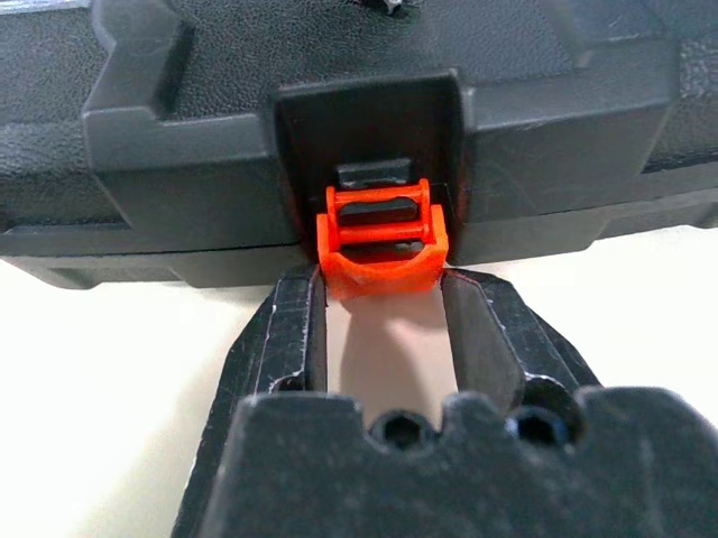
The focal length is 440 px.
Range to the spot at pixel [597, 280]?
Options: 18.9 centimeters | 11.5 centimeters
11.5 centimeters
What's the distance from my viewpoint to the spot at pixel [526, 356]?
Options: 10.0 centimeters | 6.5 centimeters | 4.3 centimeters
6.5 centimeters
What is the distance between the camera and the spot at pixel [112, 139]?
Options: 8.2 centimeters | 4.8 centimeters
8.2 centimeters
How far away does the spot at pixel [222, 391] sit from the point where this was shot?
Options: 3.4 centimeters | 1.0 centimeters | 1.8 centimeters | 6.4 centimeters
6.4 centimeters
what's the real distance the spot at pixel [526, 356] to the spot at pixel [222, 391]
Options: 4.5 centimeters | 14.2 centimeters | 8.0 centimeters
4.5 centimeters
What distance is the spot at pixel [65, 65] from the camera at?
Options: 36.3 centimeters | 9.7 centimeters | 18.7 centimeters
9.7 centimeters
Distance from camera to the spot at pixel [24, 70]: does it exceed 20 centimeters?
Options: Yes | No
No
